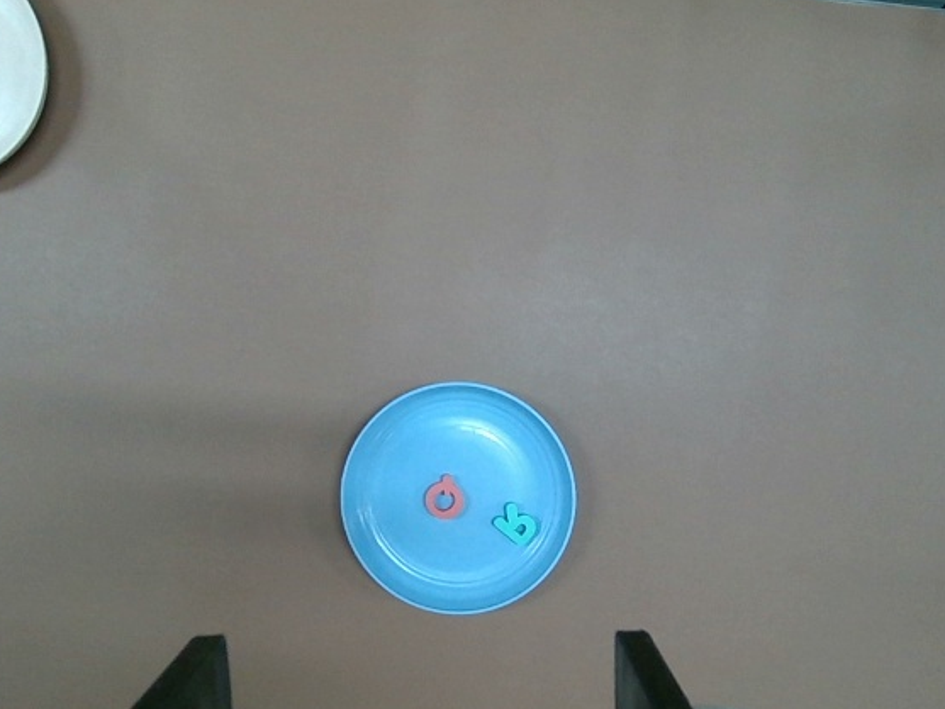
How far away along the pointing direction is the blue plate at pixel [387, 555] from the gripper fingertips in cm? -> 39.2 cm
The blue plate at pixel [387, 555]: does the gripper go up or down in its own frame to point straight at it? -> Down
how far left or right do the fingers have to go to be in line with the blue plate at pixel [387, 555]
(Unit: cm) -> Left: 5.4 cm
